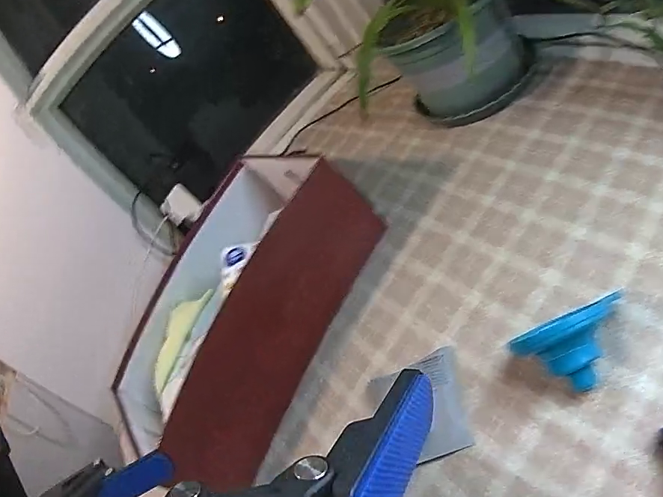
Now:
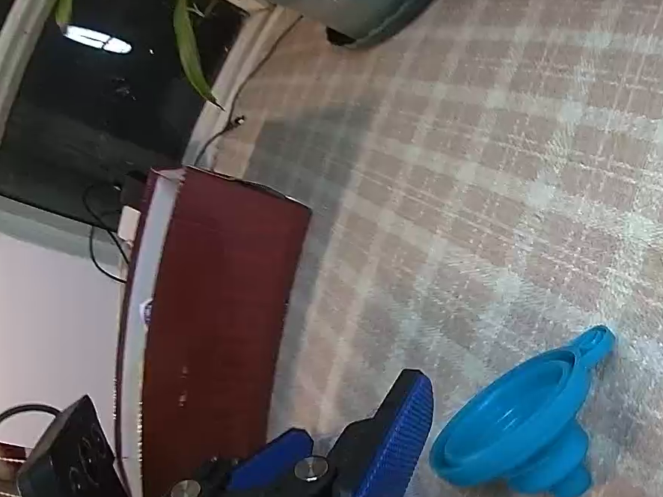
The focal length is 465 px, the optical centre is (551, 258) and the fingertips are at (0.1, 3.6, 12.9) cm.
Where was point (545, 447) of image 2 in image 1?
[571, 336]
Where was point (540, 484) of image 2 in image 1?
[563, 370]
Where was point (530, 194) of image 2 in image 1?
[571, 230]
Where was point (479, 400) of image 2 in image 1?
[525, 334]
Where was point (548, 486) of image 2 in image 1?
[568, 373]
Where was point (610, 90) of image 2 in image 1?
[626, 181]
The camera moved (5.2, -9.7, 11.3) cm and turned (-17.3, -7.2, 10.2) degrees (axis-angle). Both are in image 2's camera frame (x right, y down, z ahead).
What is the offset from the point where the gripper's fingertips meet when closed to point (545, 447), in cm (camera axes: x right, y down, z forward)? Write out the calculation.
Match in image 1: (571, 336)
Lens distortion: small
Corrected for the turn = (571, 336) rotated by (17.3, 7.2, -10.2) degrees = (631, 185)
Parallax in y = 185 − 447 = -262 px
Pixels from centre = 185 − 258 = -73 px
Depth = (focal length × move down − pixels from centre × move ahead) / parallax = (465 × (-9.7) − (-73) × 11.3) / (-262) = (-4510.5 − (-824.9)) / (-262) = -3685.6 / (-262) = 14.1 cm
Right of the camera ≈ -0.2 cm
Down from the camera ≈ 6.1 cm
Offset = (right, down, depth) − fingertips = (-0.2, 6.1, 14.1) − (0.1, 3.6, 12.9) = (-0.3, 2.5, 1.2) cm
Between the fingers? no
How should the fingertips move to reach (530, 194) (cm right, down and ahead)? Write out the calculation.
Match in image 1: (571, 230)
Lens distortion: small
Corrected for the turn = (571, 230) rotated by (17.3, 7.2, -10.2) degrees = (615, 72)
Parallax in y = 72 − 194 = -122 px
Pixels from centre = 72 − 258 = -186 px
Depth = (focal length × move down − pixels from centre × move ahead) / parallax = (465 × (-9.7) − (-186) × 11.3) / (-122) = (-4510.5 − (-2101.8)) / (-122) = -2408.7 / (-122) = 19.7 cm
Right of the camera = (x − centre x) × depth / focal length = (530 − 551) × 19.7 / 465 = -0.9 cm
Down from the camera = (y − centre y) × depth / focal length = (194 − 258) × 19.7 / 465 = -2.7 cm
Offset = (right, down, depth) − fingertips = (-0.9, -2.7, 19.7) − (0.1, 3.6, 12.9) = (-1.0, -6.3, 6.8) cm
Between the fingers? no
